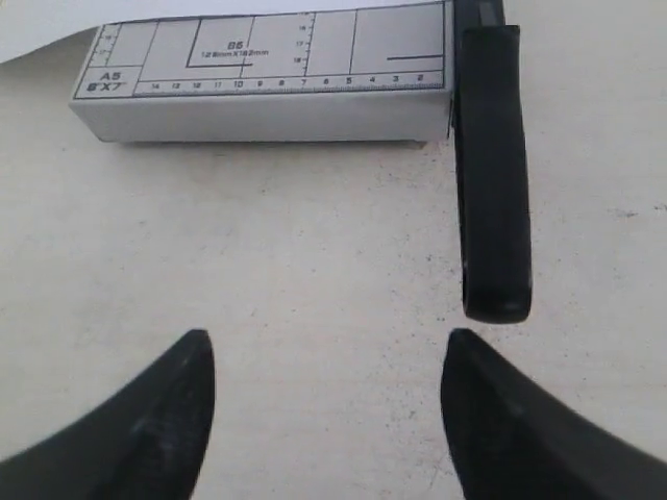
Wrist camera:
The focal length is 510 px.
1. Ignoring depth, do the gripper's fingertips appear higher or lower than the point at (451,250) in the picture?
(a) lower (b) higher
(a) lower
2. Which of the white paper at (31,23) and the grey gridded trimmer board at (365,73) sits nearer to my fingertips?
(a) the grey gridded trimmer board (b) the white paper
(a) the grey gridded trimmer board
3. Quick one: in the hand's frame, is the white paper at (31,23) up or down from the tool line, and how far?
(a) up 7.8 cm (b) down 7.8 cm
(a) up 7.8 cm
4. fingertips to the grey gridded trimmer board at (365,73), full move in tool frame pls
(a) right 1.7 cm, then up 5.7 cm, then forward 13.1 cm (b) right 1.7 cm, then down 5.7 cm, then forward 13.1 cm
(a) right 1.7 cm, then up 5.7 cm, then forward 13.1 cm
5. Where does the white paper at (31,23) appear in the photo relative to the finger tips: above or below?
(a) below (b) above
(b) above
